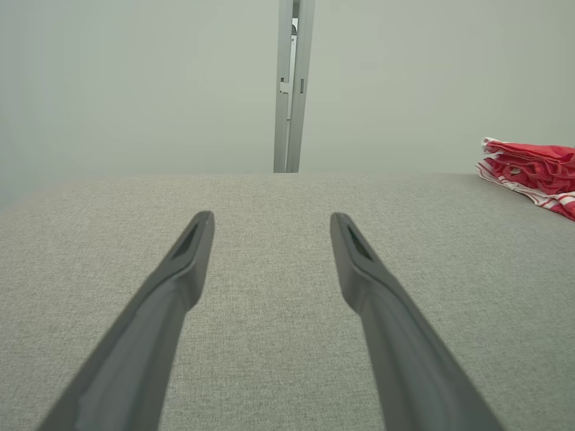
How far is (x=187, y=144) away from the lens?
78.0cm

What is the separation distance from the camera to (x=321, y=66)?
2.438ft

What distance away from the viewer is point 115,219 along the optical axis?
0.360 metres

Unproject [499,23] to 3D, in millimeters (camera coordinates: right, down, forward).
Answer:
(557, -505, 767)

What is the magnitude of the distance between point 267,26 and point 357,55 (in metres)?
0.242

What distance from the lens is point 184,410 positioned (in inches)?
7.52

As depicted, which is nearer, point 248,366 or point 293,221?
point 248,366

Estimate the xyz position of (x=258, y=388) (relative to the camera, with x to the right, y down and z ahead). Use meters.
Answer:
(-0.021, 0.123, 0.208)

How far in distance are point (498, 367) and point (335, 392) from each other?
134 millimetres

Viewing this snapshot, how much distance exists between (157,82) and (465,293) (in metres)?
0.751

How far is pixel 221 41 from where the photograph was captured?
0.672 metres

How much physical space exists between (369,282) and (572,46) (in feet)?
3.938

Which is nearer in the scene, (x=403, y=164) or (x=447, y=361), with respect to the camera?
(x=447, y=361)

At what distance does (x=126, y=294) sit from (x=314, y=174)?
36.6 centimetres

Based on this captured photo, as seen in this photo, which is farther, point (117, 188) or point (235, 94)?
point (235, 94)

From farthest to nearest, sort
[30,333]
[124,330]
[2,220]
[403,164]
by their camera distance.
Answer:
[403,164], [2,220], [30,333], [124,330]

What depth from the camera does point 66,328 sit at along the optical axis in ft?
0.736

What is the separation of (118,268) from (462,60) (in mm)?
954

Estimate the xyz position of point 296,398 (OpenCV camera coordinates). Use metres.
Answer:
(0.006, 0.127, 0.206)

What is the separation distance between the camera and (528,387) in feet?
0.752

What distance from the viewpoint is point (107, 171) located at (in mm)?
771

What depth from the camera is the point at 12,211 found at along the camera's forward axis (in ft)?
1.268

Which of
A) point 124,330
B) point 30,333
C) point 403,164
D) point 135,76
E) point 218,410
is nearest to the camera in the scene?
point 124,330
